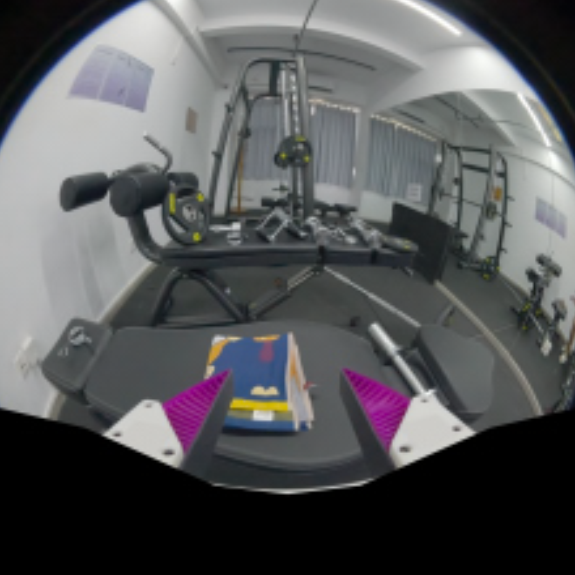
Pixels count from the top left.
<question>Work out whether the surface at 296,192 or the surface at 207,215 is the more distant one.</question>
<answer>The surface at 296,192.</answer>
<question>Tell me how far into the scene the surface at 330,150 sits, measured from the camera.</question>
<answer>Roughly 4.05 m.</answer>
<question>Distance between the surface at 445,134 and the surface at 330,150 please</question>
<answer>Roughly 3.06 m.</answer>
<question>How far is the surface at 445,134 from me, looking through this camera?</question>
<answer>Roughly 3.41 m.</answer>
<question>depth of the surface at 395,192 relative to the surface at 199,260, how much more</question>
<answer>Roughly 3.64 m.</answer>
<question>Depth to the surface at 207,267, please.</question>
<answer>Roughly 0.85 m.</answer>
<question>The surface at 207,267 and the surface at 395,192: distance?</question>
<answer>Roughly 5.04 m.</answer>
